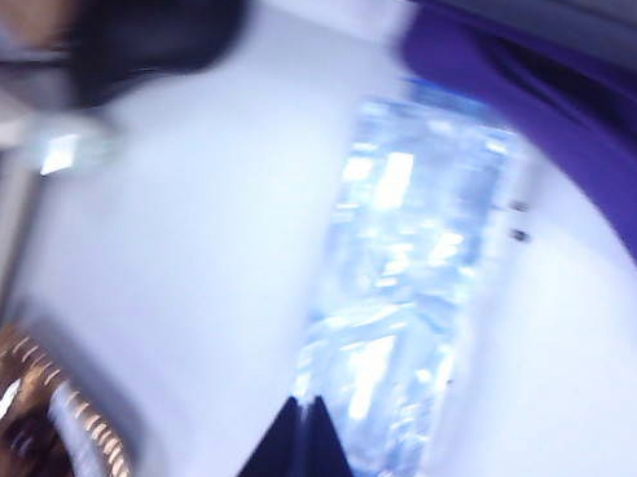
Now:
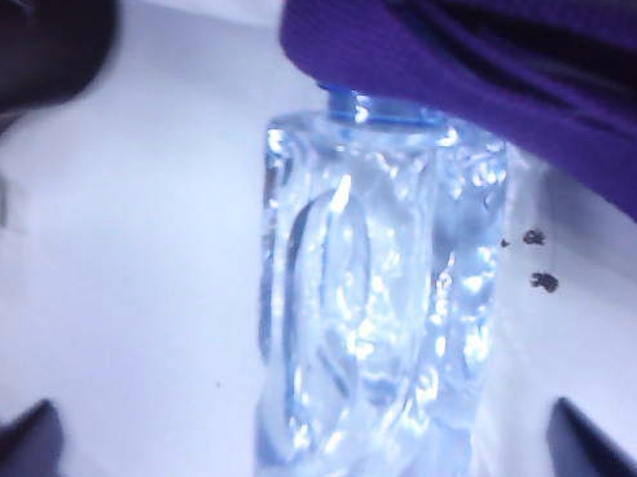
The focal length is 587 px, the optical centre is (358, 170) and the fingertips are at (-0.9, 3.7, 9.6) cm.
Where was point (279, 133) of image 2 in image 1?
[375, 104]
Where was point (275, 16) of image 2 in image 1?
[383, 35]
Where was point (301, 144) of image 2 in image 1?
[393, 114]
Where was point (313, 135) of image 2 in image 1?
[403, 110]
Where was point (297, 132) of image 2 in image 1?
[387, 105]
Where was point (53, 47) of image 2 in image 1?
[201, 30]
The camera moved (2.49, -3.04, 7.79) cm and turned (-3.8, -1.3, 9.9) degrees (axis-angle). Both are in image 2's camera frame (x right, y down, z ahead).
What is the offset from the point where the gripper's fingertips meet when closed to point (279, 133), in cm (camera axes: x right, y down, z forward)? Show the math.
Match in image 1: (375, 104)
Lens distortion: small
With the camera's turn undone = (375, 104) rotated by (3.8, 1.3, -9.9) degrees = (373, 61)
Shift in x = 373 − 279 = 94 px
Pixels from centre = 373 − 358 = 15 px
Depth = (focal length × move right − pixels from centre × move ahead) / shift = (587 × 2.49 − 15 × 7.79) / 94 = (1461.63 − 116.85) / 94 = 1344.78 / 94 = 14.3 cm
Right of the camera = (x − centre x) × depth / focal length = (279 − 358) × 14.3 / 587 = -1.9 cm
Down from the camera = (y − centre y) × depth / focal length = (133 − 170) × 14.3 / 587 = -0.9 cm
Offset = (right, down, depth) − fingertips = (-1.9, -0.9, 14.3) − (-0.9, 3.7, 9.6) = (-1.0, -4.6, 4.7) cm
Is that point where the fingertips would close? no
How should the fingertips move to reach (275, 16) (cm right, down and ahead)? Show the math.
Match in image 1: (383, 35)
Lens distortion: small
With the camera's turn undone = (383, 35) rotated by (3.8, 1.3, -9.9) degrees = (369, -10)
Shift in x = 369 − 275 = 94 px
Pixels from centre = 369 − 358 = 11 px
Depth = (focal length × move right − pixels from centre × move ahead) / shift = (587 × 2.49 − 11 × 7.79) / 94 = (1461.63 − 85.69) / 94 = 1375.94 / 94 = 14.6 cm
Right of the camera = (x − centre x) × depth / focal length = (275 − 358) × 14.6 / 587 = -2.1 cm
Down from the camera = (y − centre y) × depth / focal length = (16 − 170) × 14.6 / 587 = -3.8 cm
Offset = (right, down, depth) − fingertips = (-2.1, -3.8, 14.6) − (-0.9, 3.7, 9.6) = (-1.2, -7.5, 5.0) cm
Is that point where the fingertips would close? no
